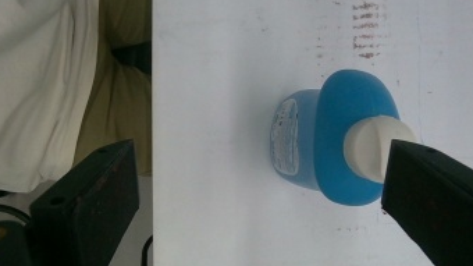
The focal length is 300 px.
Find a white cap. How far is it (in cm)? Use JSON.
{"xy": [372, 133], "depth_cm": 14.5}
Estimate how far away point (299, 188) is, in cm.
33.7
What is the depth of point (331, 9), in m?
0.34
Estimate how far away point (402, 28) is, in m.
0.34
